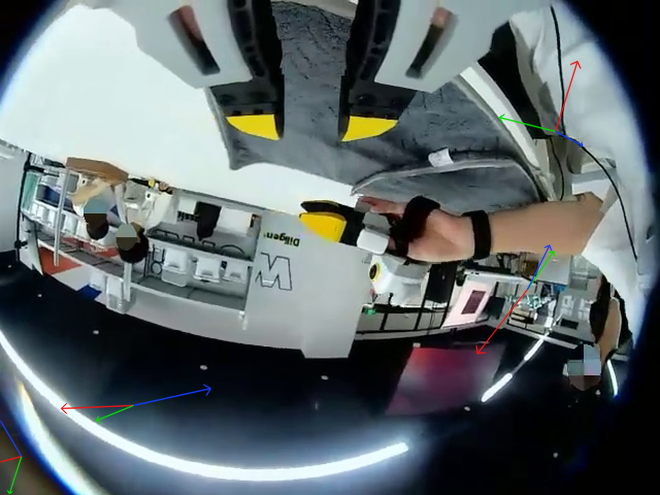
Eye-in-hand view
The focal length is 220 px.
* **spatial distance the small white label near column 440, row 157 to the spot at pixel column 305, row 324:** 3.1m
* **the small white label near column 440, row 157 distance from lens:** 0.2m
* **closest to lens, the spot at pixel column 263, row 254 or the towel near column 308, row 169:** The towel near column 308, row 169
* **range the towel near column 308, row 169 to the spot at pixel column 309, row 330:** 3.0m
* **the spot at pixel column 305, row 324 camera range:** 3.0m
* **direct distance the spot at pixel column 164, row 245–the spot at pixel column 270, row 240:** 1.4m
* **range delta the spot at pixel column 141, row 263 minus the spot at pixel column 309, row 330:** -0.8m
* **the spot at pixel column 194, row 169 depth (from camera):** 0.6m
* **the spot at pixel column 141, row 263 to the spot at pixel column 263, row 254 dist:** 1.8m
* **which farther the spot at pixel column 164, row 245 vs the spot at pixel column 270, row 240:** The spot at pixel column 270, row 240
